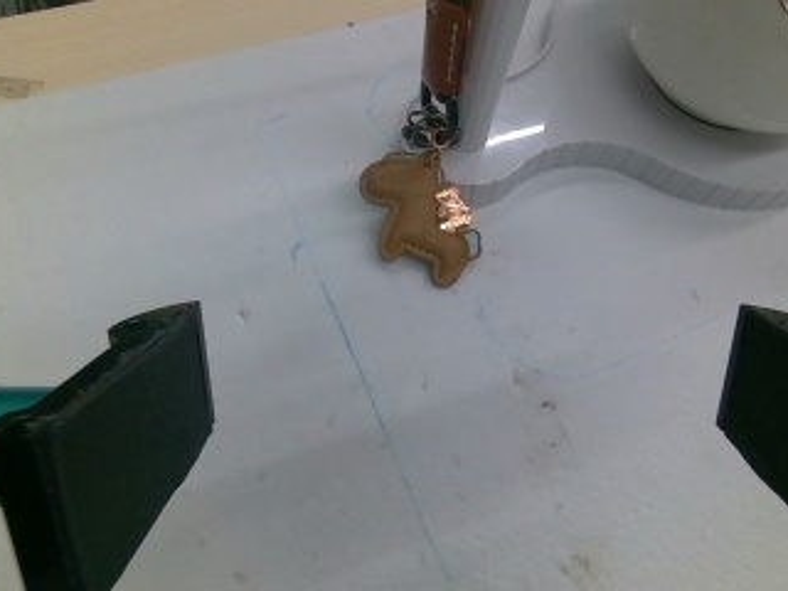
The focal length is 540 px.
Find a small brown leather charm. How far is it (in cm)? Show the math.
Location: (427, 230)
Edges: (387, 156), (451, 284)
Apparent size = √((451 − 387)² + (284 − 156)²) = 143 px
Real size ≈ 5.8 cm
Distance = focal length × real size / apparent size = 540 × 5.8 / 143 = 21.9 cm
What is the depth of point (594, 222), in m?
0.24
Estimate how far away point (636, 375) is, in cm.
21.0
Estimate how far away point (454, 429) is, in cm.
19.5
